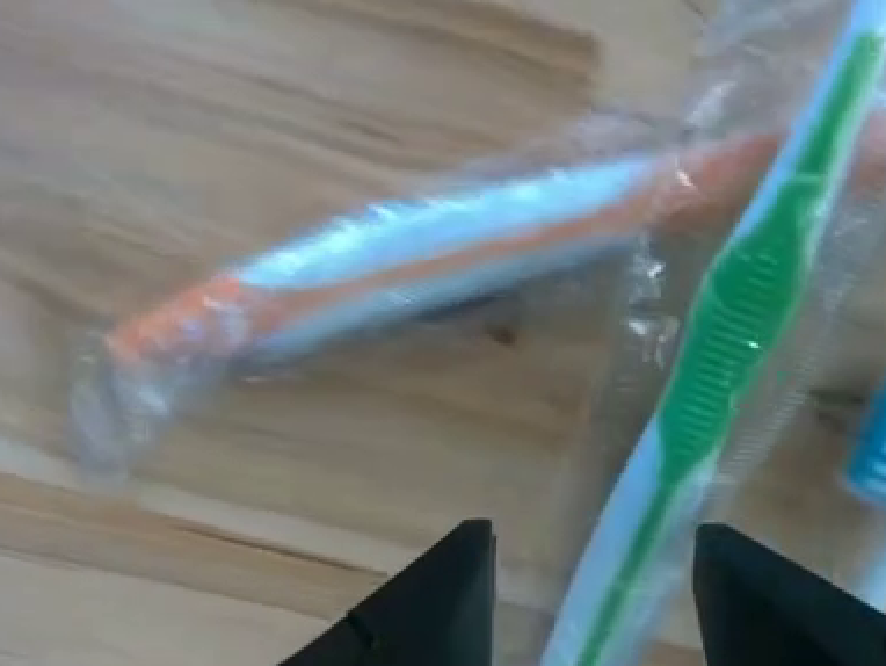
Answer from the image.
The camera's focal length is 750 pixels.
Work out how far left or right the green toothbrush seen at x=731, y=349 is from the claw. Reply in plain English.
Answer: About 21 mm right.
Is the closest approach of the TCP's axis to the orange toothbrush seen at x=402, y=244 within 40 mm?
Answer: Nope.
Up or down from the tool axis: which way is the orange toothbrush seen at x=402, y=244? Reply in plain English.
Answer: The gripper should go up.
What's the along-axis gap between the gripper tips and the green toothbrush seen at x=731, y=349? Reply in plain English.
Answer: 11 mm more.
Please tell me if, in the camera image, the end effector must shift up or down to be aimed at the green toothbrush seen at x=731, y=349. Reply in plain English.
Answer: I'd say up.
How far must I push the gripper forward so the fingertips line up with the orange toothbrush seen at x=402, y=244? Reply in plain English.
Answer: Roughly 12 mm ahead of the tips.
